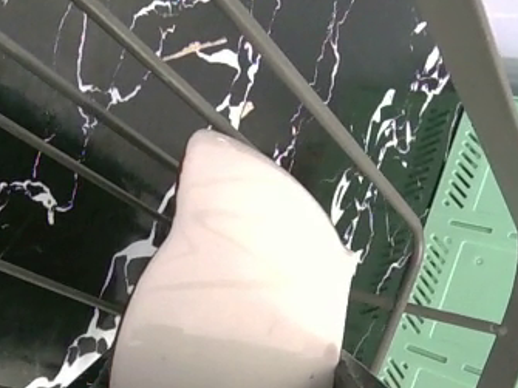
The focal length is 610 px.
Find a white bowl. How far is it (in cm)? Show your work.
Location: (231, 333)
Edges: (122, 319), (338, 359)
Size in pixels = √((338 - 122)² + (359 - 319)²) = 220 px
Physical size ≈ 4.5 cm
Depth = focal length · physical size / size in pixels = 610 · 4.5 / 220 = 12.5 cm
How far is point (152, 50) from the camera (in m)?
0.191
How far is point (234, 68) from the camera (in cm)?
21.9
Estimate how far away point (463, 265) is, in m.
0.357
